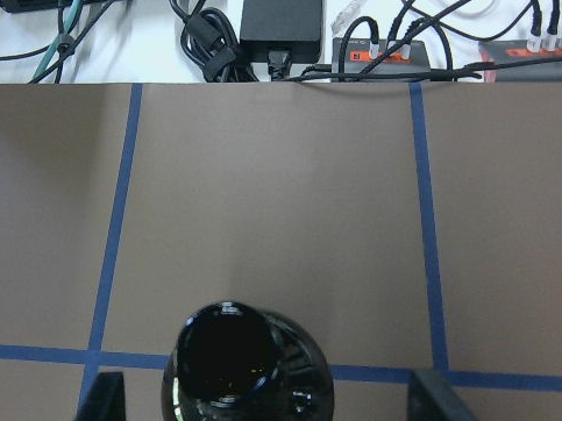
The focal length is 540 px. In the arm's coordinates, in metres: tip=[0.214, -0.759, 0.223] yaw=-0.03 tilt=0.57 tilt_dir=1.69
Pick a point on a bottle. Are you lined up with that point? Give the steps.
Bottle: pixel (248, 397)
Going straight down, the gripper lands at: (263, 389)
Offset right in the image ≈ -0.003 m
Offset up in the image ≈ -0.005 m
Image right, in the arm's axes = (cos(yaw), sin(yaw)) = (cos(-0.03), sin(-0.03)) = (1.000, -0.030)
Image up, in the arm's axes = (-sin(yaw), cos(yaw)) = (0.030, 1.000)
Move = offset right × image right + offset up × image up = -0.003 × (1.000, -0.030) + (-0.005) × (0.030, 1.000) = (-0.003, -0.005) m
Goal = tip + move = (0.214, -0.759) + (-0.003, -0.005) = (0.211, -0.764) m
Distance to move = √((-0.003)² + (-0.005)²) = 0.006 m
Lined up (within 0.02 m)? 0.006 < 0.02, so yes
